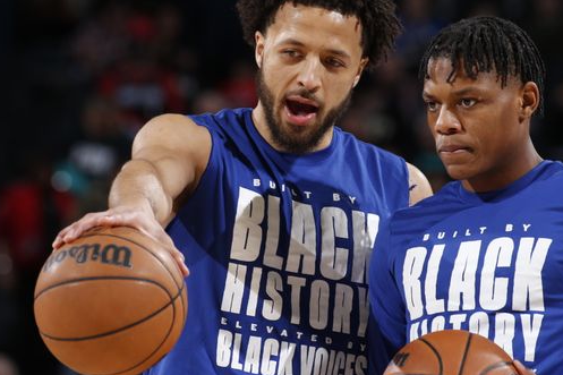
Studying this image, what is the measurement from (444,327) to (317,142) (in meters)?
1.49

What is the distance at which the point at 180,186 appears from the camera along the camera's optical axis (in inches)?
289

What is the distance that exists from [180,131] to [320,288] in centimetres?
63

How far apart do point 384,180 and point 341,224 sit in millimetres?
437

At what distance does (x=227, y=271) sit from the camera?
25.1 ft

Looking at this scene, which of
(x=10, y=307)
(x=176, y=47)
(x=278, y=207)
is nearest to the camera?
(x=278, y=207)

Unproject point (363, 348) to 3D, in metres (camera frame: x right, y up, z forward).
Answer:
(0.24, -0.48, 7.83)

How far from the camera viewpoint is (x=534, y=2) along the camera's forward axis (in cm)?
2493

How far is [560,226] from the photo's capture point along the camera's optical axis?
6594mm

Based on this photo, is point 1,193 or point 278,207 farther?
point 1,193

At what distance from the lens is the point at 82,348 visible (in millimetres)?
6131

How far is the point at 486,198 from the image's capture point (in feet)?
22.7

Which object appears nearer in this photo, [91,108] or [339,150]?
[339,150]

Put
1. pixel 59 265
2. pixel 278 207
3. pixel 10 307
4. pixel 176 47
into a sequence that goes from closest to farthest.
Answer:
1. pixel 59 265
2. pixel 278 207
3. pixel 10 307
4. pixel 176 47

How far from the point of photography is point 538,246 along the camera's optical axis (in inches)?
258

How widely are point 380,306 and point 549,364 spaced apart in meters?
0.94

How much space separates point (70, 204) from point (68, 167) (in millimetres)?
1244

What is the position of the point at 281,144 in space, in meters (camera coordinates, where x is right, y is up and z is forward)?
(0.00, 0.13, 7.93)

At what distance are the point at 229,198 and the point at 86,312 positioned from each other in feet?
5.68

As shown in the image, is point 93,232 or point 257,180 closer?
point 93,232

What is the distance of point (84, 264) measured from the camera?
238 inches

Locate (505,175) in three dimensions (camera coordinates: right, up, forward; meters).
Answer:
(0.59, 0.03, 6.93)

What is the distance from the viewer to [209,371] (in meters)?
7.56
